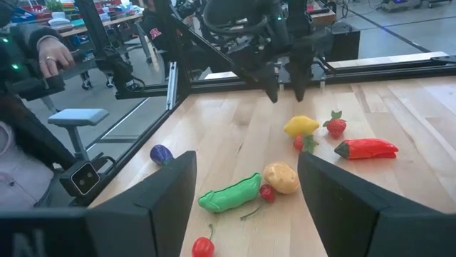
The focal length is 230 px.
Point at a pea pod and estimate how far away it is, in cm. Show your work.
Location: (221, 200)
Endpoints: (202, 207), (260, 184)
Size in pixels = √((260 - 202)² + (207 - 184)²) = 62 px
True size ≈ 8.7 cm
Distance = focal length × true size / size in pixels = 230 × 8.7 / 62 = 32.3 cm
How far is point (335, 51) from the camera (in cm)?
240.1
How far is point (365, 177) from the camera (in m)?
0.333
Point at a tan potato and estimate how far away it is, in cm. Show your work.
Location: (281, 178)
Endpoints: (267, 165), (296, 190)
Size in pixels = √((296 - 267)² + (190 - 165)²) = 38 px
True size ≈ 5.3 cm
Distance = focal length × true size / size in pixels = 230 × 5.3 / 38 = 32.1 cm
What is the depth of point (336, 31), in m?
2.387
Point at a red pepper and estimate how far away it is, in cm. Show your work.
Location: (369, 147)
Endpoints: (365, 138), (366, 158)
Size in pixels = √((366 - 365)² + (158 - 138)²) = 20 px
True size ≈ 3.0 cm
Distance = focal length × true size / size in pixels = 230 × 3.0 / 20 = 34.5 cm
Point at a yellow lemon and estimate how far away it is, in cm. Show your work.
Location: (301, 125)
Endpoints: (284, 128), (317, 122)
Size in pixels = √((317 - 284)² + (128 - 122)²) = 34 px
True size ≈ 5.9 cm
Distance = focal length × true size / size in pixels = 230 × 5.9 / 34 = 39.9 cm
